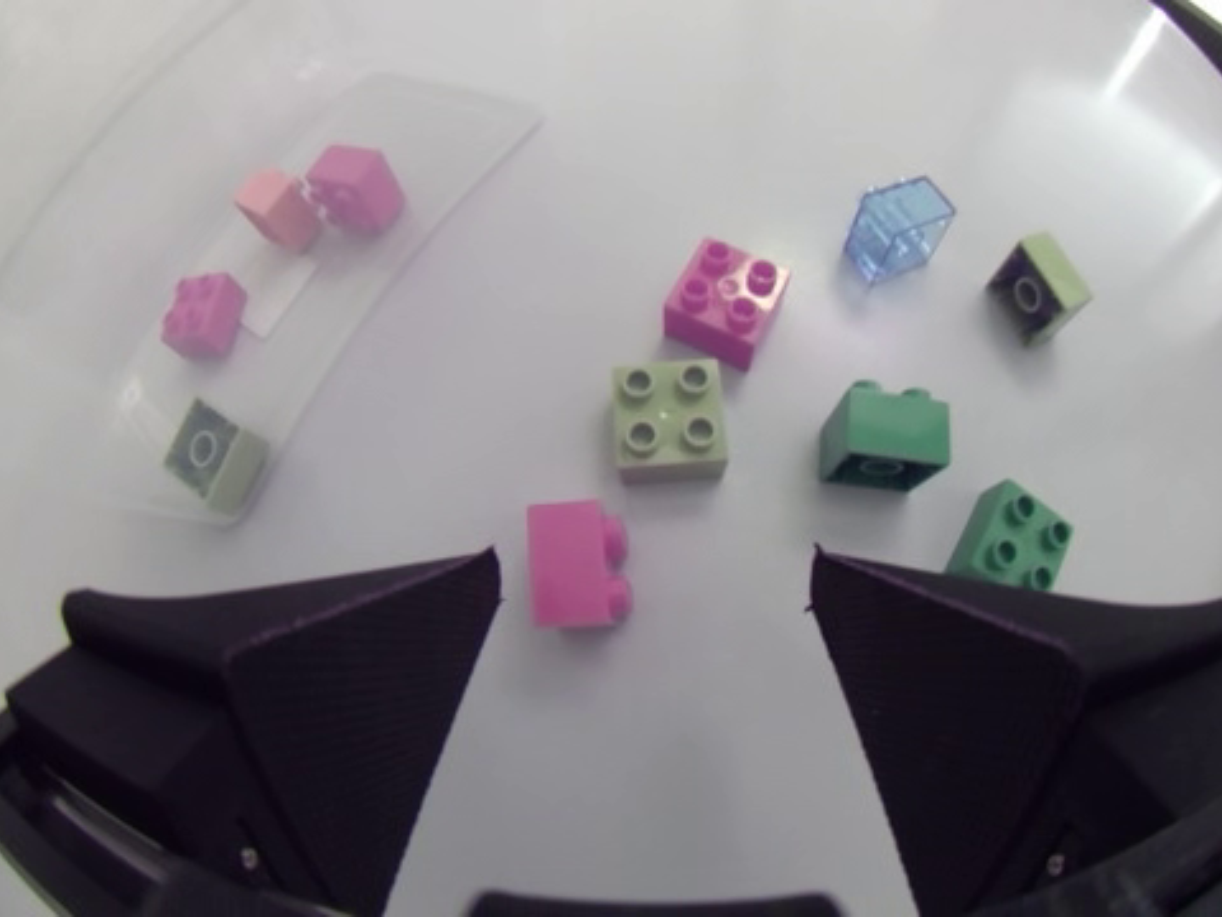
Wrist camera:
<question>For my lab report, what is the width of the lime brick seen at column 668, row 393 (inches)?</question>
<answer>Just about 1.2 in.</answer>
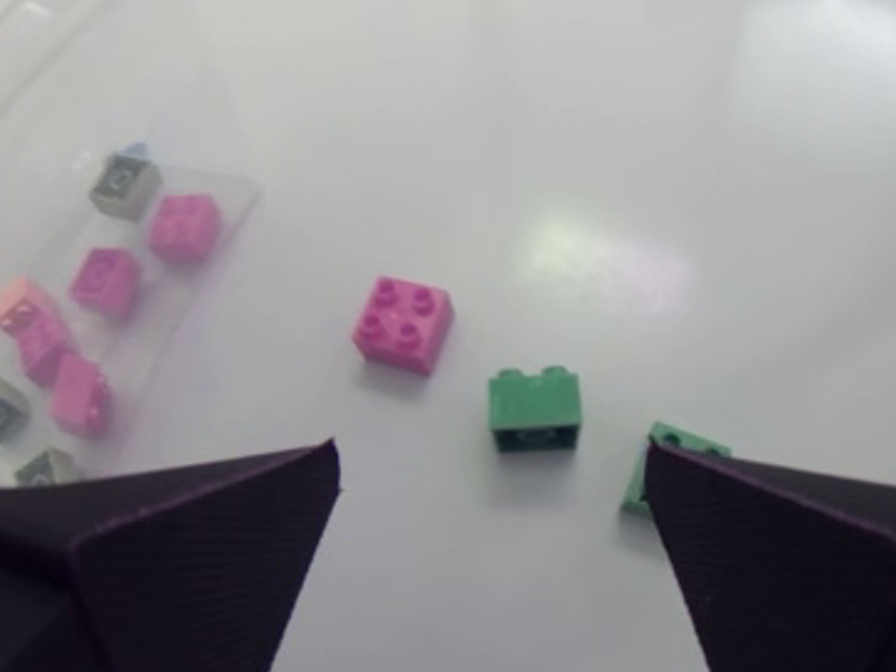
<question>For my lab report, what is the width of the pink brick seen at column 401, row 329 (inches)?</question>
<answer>Just about 1.3 in.</answer>
